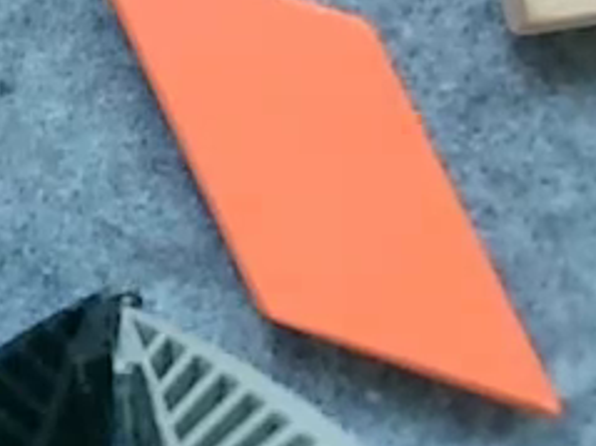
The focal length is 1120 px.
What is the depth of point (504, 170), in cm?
13.1
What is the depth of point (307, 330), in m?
0.12
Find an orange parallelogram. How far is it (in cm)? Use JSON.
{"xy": [295, 123], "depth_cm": 12.3}
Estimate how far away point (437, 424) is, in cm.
13.0
